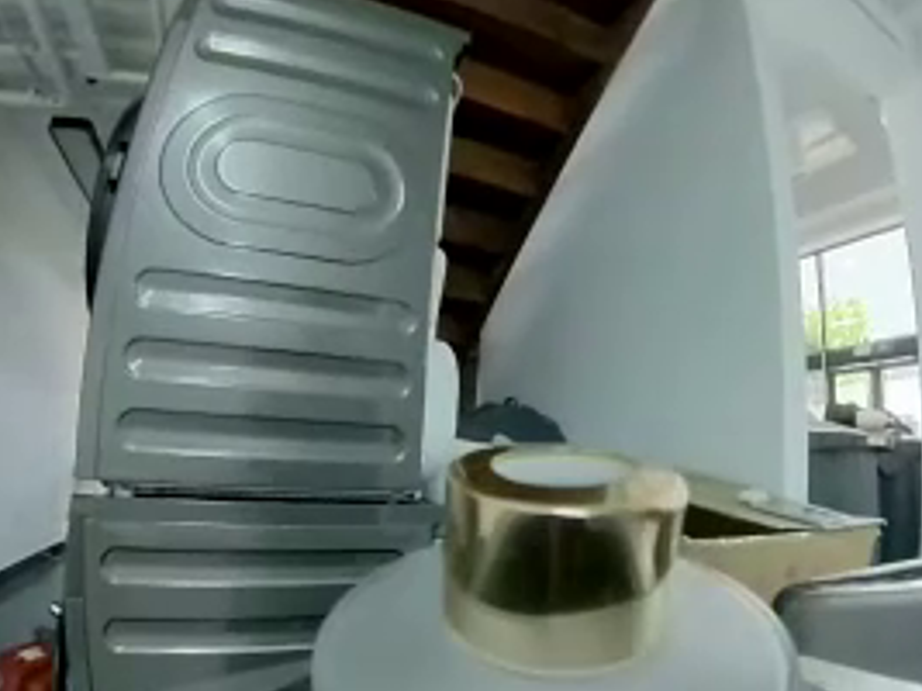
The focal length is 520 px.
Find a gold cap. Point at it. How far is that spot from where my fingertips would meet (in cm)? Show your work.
Where the fingertips would meet: at (566, 655), depth ≈ 11.0 cm
Gold cap: at (557, 533), depth ≈ 6.5 cm
Forward = object depth - fingertip depth = 6.5 - 11.0 = -4.5 cm
Right of the fingertips ≈ -0.5 cm
Down from the fingertips ≈ -3.8 cm
Total distance = √(forward² + right² + down²) = √((-4.5)² + (-0.5)² + (-3.8)²) = 5.9 cm
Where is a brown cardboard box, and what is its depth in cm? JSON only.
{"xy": [778, 547], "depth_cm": 69.0}
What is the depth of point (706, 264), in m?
1.310
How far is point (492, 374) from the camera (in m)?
2.399
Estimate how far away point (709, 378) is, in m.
1.281
